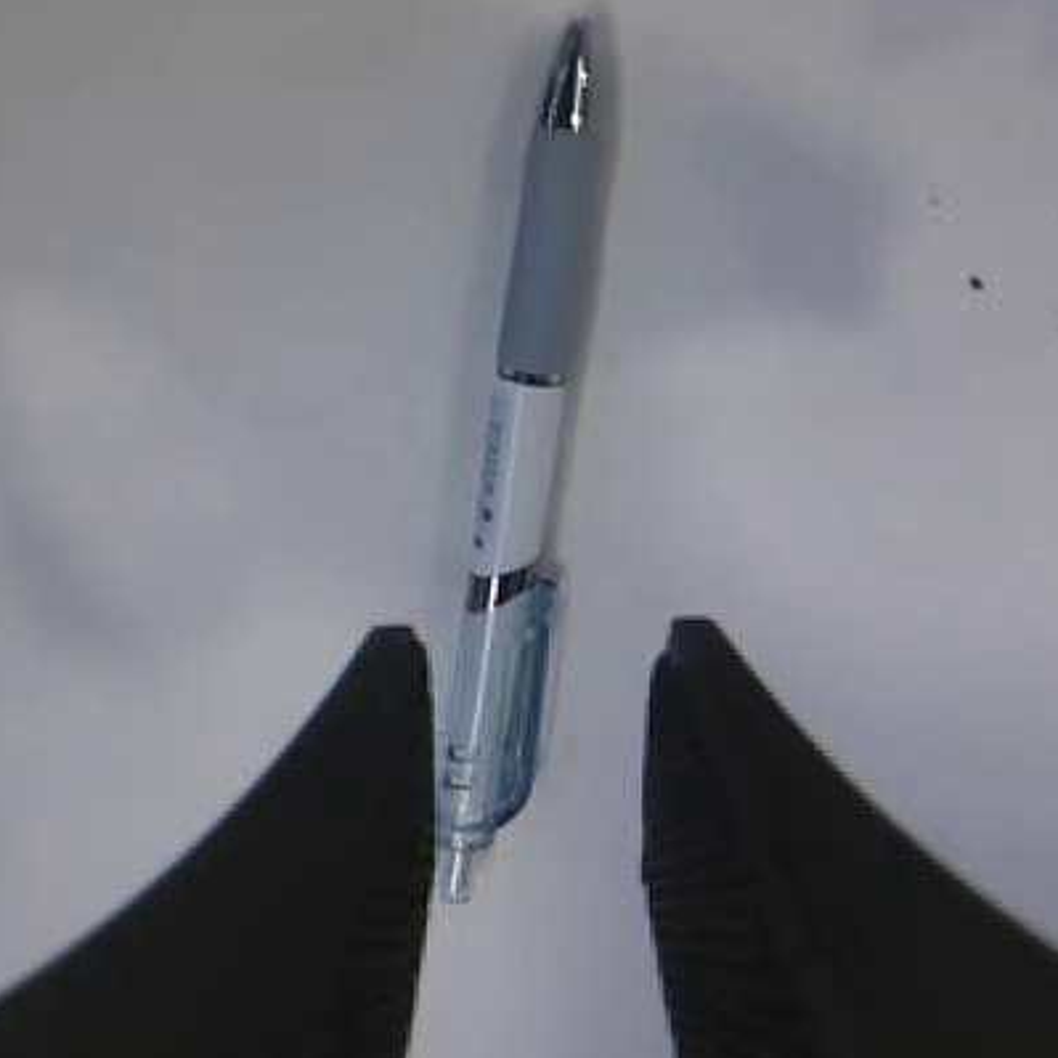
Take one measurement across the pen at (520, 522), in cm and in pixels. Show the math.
Real size: about 15.2 cm
Edge pixels: (467, 897), (590, 36)
Apparent size = sqrt((590 - 467)^2 + (897 - 36)^2) = 870 px
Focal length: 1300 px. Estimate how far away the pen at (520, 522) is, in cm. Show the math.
Depth = focal length * real size / apparent size = 1300 * 15.2 / 870 = 22.7 cm
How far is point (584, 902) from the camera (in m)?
0.23
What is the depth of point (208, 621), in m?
0.24
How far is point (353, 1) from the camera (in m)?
0.21
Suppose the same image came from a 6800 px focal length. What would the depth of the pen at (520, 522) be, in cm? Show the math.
Depth = focal length * real size / apparent size = 6800 * 15.2 / 870 = 118.8 cm
